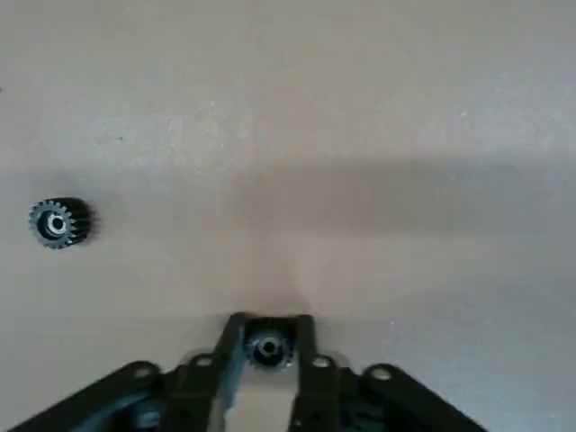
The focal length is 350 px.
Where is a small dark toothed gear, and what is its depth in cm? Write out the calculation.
Location: (58, 220)
Edges: (60, 198), (60, 248)
Apparent size = 248 - 198 = 50 px
Physical size ~ 2.2 cm
Depth = focal length * physical size / apparent size = 350 * 2.2 / 50 = 15.4 cm
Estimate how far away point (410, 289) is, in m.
0.152
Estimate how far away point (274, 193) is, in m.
0.149
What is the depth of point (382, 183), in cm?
14.6
